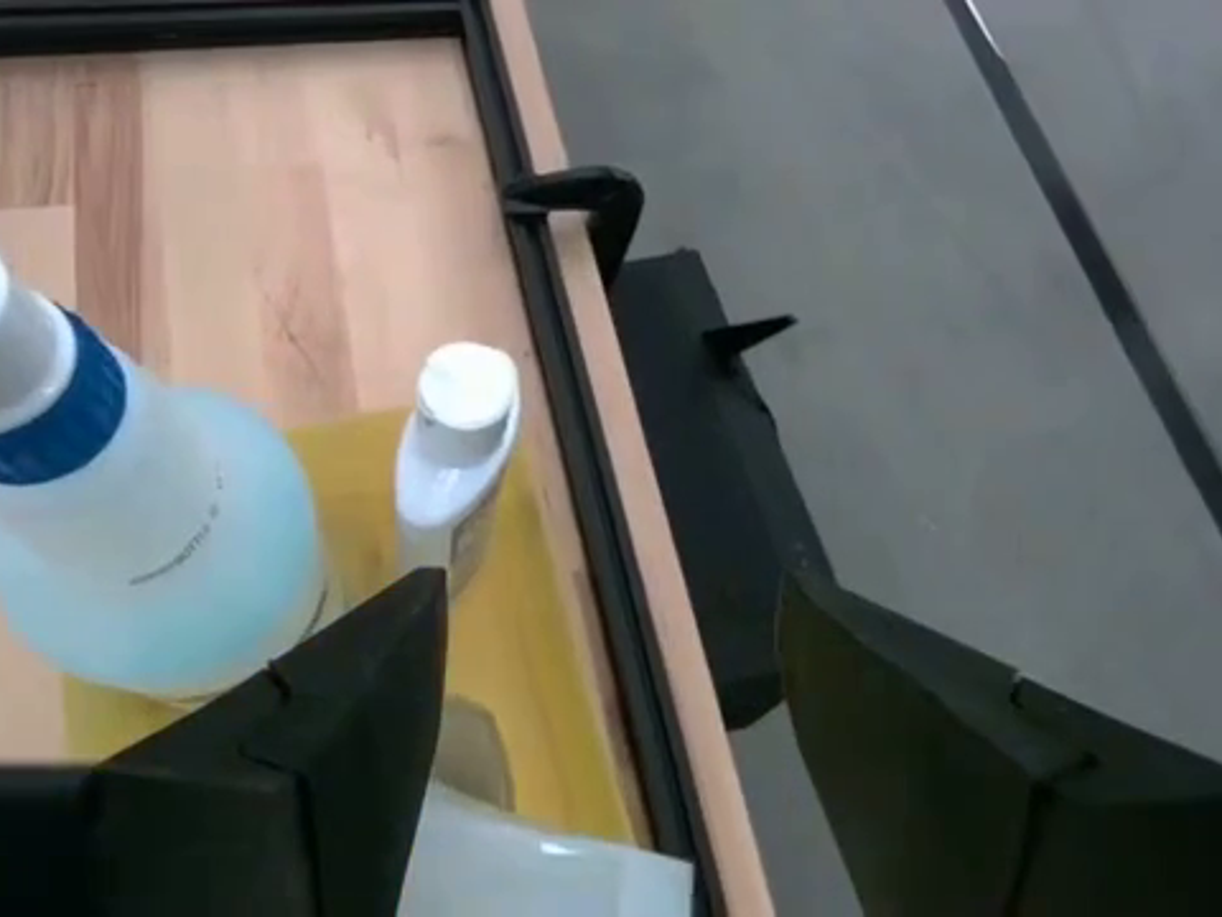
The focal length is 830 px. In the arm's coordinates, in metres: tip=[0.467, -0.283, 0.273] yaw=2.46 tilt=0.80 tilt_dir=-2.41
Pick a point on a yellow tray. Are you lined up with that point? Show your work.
Yellow tray: at (563, 635)
Going straight down, the gripper lands at: (461, 767)
Offset right in the picture ≈ 0.045 m
Offset up in the picture ≈ 0.059 m
Picture right, in the arm's axes = (cos(yaw), sin(yaw)) = (cos(2.46), sin(2.46)) = (-0.777, 0.630)
Picture up, in the arm's axes = (-sin(yaw), cos(yaw)) = (-0.630, -0.777)
Move = offset right × picture right + offset up × picture up = 0.045 × (-0.777, 0.630) + 0.059 × (-0.630, -0.777) = (-0.072, -0.017) m
New position = tip + move = (0.467, -0.283) + (-0.072, -0.017) = (0.395, -0.300) m
Length of the move = √((-0.072)² + (-0.017)²) = 0.074 m
Lined up (within 0.02 m)? 0.074 ≥ 0.02, so no
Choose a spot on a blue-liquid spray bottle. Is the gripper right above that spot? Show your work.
Blue-liquid spray bottle: at (105, 520)
Going straight down, the gripper lands at: (461, 767)
Offset right in the picture ≈ -0.091 m
Offset up in the picture ≈ 0.031 m
Picture right, in the arm's axes = (cos(yaw), sin(yaw)) = (cos(2.46), sin(2.46)) = (-0.777, 0.630)
Picture up, in the arm's axes = (-sin(yaw), cos(yaw)) = (-0.630, -0.777)
Move = offset right × picture right + offset up × picture up = -0.091 × (-0.777, 0.630) + 0.031 × (-0.630, -0.777) = (0.051, -0.081) m
New position = tip + move = (0.467, -0.283) + (0.051, -0.081) = (0.518, -0.364) m
Length of the move = √(0.051² + (-0.081)²) = 0.096 m
Lined up (within 0.02 m)? 0.096 ≥ 0.02, so no
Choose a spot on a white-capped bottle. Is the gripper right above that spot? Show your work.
White-capped bottle: at (456, 459)
Going straight down, the gripper lands at: (461, 767)
Offset right in the picture ≈ -0.017 m
Offset up in the picture ≈ 0.071 m
Picture right, in the arm's axes = (cos(yaw), sin(yaw)) = (cos(2.46), sin(2.46)) = (-0.777, 0.630)
Picture up, in the arm's axes = (-sin(yaw), cos(yaw)) = (-0.630, -0.777)
Move = offset right × picture right + offset up × picture up = -0.017 × (-0.777, 0.630) + 0.071 × (-0.630, -0.777) = (-0.032, -0.066) m
New position = tip + move = (0.467, -0.283) + (-0.032, -0.066) = (0.435, -0.349) m
Length of the move = √((-0.032)² + (-0.066)²) = 0.073 m
Lined up (within 0.02 m)? 0.073 ≥ 0.02, so no
